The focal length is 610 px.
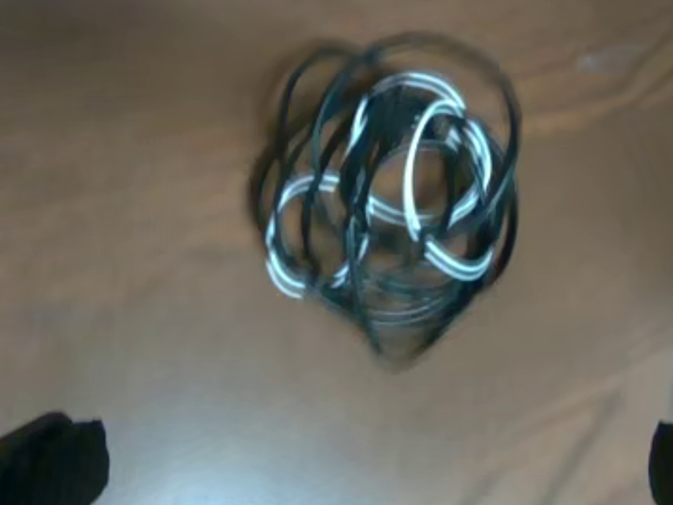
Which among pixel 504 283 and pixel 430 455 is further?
pixel 504 283

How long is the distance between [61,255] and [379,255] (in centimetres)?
16.9

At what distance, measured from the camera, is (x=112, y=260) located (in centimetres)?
31.6

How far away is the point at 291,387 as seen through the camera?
13.30 inches

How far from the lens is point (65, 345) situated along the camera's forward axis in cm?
30.5

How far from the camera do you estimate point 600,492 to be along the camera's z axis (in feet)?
1.295

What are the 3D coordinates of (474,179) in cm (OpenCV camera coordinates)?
(8.6, -4.5, 37.3)

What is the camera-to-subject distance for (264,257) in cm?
34.1

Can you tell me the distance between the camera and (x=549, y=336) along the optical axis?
396mm

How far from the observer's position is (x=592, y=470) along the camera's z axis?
0.395 m

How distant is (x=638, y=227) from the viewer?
0.432 m

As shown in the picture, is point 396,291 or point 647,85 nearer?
point 396,291

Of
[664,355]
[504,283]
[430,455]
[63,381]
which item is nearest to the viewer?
[63,381]

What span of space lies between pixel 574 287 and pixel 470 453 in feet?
0.436

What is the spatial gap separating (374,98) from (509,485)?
250 millimetres

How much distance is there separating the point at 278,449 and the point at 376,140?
18.1 centimetres

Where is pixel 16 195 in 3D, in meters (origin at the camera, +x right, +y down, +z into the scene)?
(-0.154, -0.028, 0.305)

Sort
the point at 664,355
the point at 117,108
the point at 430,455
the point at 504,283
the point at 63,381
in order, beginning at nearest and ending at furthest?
the point at 63,381
the point at 117,108
the point at 430,455
the point at 504,283
the point at 664,355

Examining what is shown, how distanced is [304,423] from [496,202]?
0.173 m

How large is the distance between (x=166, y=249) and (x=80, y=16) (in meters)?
0.130

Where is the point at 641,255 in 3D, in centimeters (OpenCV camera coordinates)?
(22.3, 0.2, 43.0)

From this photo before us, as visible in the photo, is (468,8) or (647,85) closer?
(468,8)

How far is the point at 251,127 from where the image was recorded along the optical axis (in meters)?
0.347
